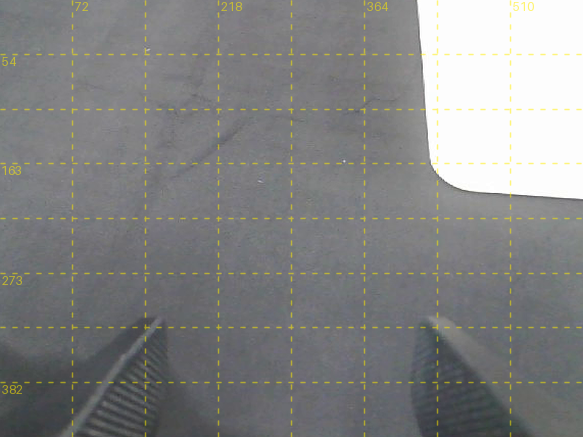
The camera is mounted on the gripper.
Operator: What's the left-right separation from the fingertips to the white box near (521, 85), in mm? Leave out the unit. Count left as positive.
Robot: -218
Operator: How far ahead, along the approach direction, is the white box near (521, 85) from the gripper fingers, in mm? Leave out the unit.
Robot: 377
